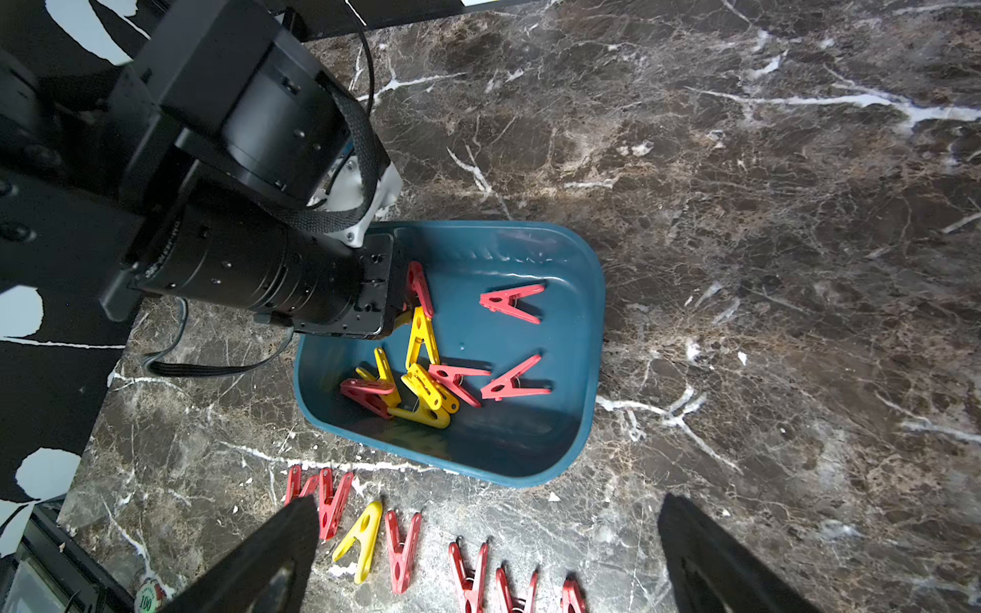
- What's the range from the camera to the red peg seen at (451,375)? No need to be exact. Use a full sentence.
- Along the camera's viewing axis, the red peg seen at (451,375) is 30 centimeters out.
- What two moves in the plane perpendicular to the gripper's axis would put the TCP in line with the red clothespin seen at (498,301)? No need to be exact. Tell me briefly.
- Shift 1 centimeter right and 4 centimeters down.
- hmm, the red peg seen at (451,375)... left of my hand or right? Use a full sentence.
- The lateral correction needed for the red peg seen at (451,375) is to the left.
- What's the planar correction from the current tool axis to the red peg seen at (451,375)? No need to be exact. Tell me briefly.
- You'd move 3 centimeters left and 9 centimeters down.
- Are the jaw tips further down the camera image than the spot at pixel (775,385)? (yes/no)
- Yes.
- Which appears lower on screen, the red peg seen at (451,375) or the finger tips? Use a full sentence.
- In the photo, the finger tips appear lower than the red peg seen at (451,375).
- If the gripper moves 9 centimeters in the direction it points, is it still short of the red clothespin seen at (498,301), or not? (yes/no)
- yes
